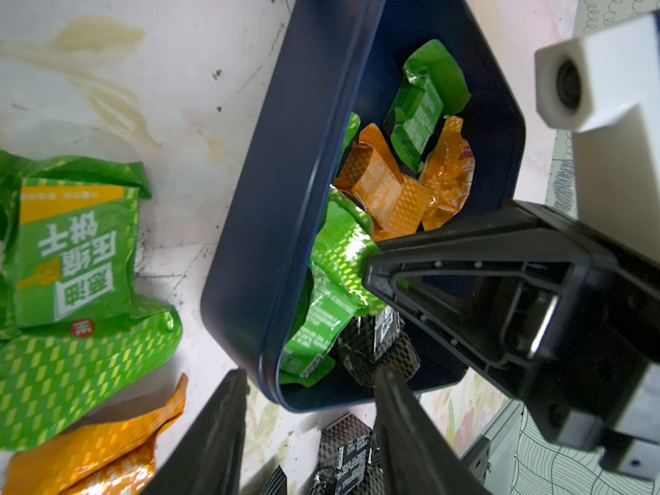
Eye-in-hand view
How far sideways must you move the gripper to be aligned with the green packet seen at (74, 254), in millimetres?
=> 74 mm left.
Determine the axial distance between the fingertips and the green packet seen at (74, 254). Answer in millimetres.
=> About 18 mm.
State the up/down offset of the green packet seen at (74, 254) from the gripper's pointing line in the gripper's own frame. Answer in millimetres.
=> 34 mm up.
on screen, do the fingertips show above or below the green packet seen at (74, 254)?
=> Below.
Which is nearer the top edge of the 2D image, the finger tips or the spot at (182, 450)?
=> The finger tips.
